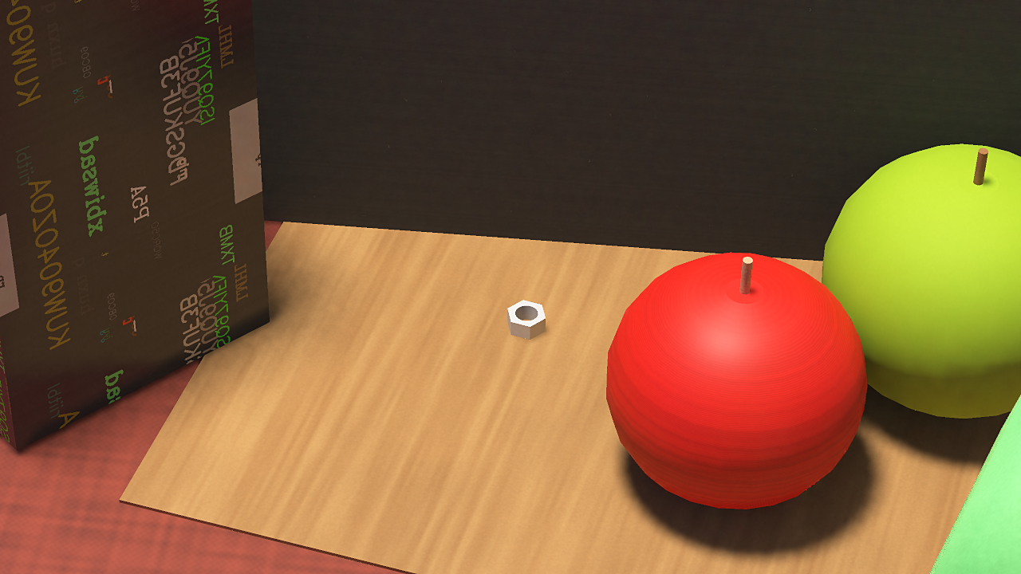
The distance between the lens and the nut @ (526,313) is 75.6 centimeters.
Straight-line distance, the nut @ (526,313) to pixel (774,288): 10.0 centimeters.
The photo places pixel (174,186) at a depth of 70.0 centimeters.
